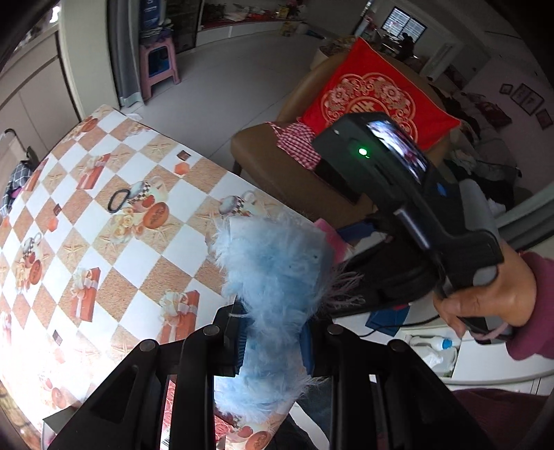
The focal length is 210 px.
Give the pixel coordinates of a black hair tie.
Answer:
(118, 200)

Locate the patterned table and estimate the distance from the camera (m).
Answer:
(114,242), 0.285 m

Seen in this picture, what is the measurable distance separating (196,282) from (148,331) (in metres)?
0.11

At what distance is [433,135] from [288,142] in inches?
17.90

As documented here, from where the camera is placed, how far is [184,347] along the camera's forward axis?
66 millimetres

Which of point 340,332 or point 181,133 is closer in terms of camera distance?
point 340,332

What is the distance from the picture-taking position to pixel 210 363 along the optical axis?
0.208 ft

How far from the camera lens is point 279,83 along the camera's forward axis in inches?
59.19

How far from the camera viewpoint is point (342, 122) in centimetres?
8.6

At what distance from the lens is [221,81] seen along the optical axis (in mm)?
1343

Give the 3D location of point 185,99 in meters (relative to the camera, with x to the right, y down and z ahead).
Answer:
(-0.608, -0.964, 1.183)

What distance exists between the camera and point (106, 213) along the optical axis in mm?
294

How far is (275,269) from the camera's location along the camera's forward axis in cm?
7.8

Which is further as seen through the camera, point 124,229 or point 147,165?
point 147,165

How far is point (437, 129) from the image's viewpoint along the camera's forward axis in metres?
0.41

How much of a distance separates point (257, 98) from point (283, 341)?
1665 mm

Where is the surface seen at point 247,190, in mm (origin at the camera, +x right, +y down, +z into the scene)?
(-44, -83, 383)

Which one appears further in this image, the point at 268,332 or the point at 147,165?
the point at 147,165

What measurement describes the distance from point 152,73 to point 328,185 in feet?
4.85
